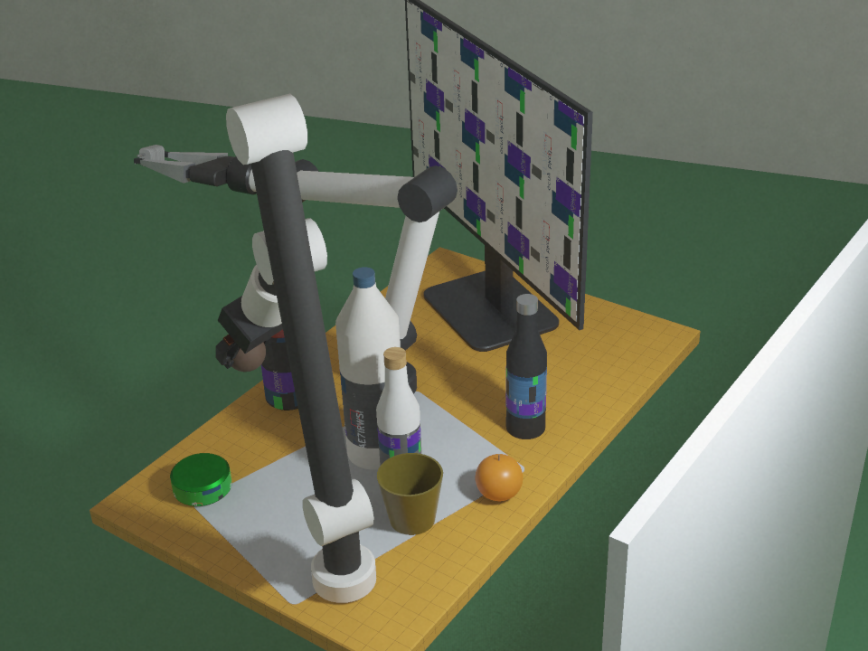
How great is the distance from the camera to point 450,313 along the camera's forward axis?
2.146m

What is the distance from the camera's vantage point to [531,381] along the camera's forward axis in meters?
1.808

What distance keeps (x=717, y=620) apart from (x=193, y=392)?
1812 millimetres

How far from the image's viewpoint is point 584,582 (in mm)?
2482

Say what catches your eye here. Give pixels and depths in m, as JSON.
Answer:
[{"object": "can", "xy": [201, 479], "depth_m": 1.759}, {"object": "cup", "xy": [410, 481], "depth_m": 1.735}]

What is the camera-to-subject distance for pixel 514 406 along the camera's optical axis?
1.841m

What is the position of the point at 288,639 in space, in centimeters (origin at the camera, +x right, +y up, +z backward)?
(-27.9, -60.4, -238.1)

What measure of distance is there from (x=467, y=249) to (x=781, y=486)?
6.834 ft

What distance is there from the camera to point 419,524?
1.689m

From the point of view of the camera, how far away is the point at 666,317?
3269 millimetres

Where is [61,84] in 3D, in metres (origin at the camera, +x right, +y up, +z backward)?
(-1.417, 0.918, -4.722)

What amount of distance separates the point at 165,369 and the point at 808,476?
1869mm

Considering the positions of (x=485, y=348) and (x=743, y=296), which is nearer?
(x=485, y=348)

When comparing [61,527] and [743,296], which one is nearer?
[61,527]

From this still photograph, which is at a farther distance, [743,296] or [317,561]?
[743,296]

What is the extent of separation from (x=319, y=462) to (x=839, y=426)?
77.4cm

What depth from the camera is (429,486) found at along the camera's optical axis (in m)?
1.726

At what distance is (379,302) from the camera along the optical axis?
1694 mm
